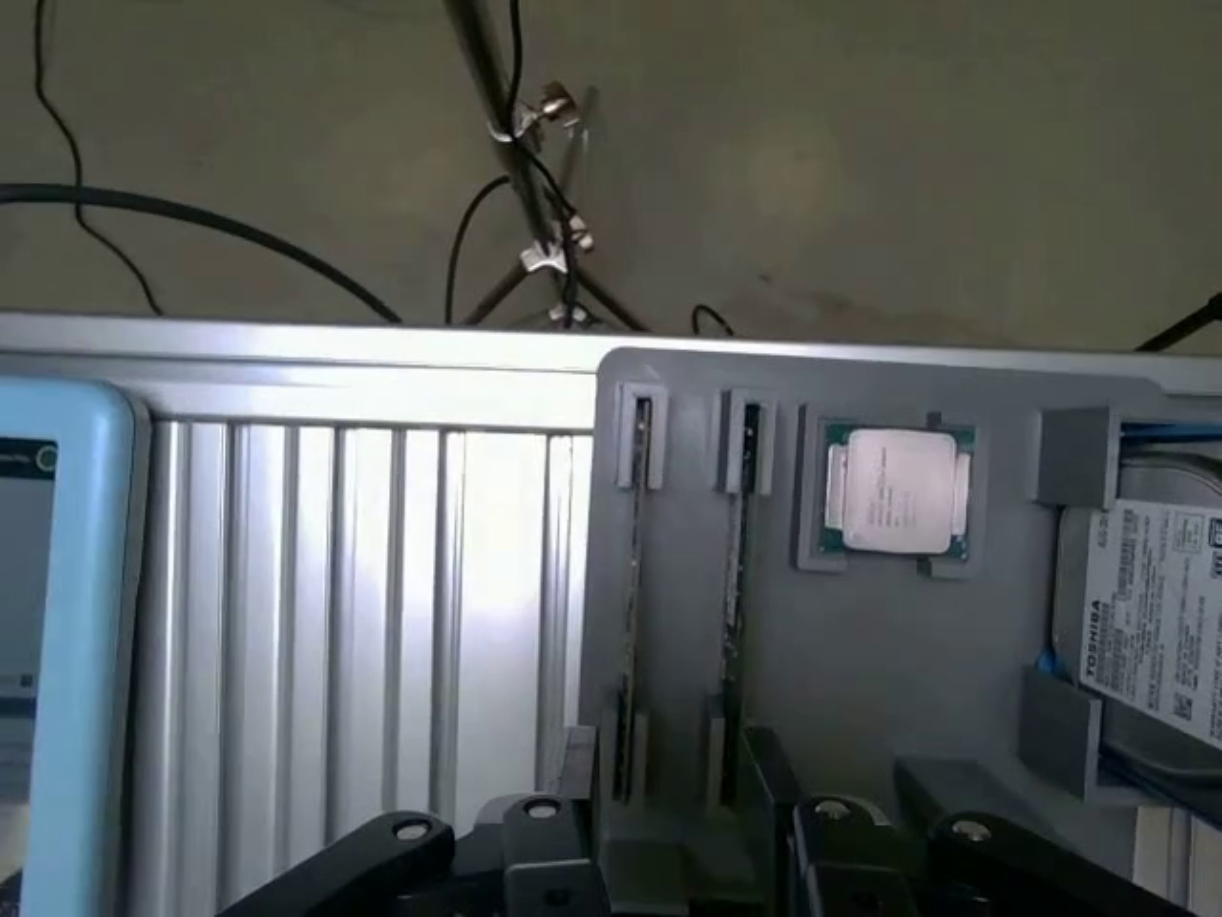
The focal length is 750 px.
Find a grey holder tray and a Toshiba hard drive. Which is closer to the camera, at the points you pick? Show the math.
Grey holder tray: pixel (917, 669), depth ~ 27.1 cm
Toshiba hard drive: pixel (1165, 640), depth ~ 21.1 cm
Compare the depths: 21.1 < 27.1
Closer: Toshiba hard drive
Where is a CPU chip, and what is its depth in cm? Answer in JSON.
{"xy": [898, 493], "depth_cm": 25.6}
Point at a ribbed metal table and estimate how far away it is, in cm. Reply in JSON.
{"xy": [365, 612], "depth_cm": 27.6}
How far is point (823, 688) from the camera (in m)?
0.271
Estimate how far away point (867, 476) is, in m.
0.256
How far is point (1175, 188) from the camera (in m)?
1.144
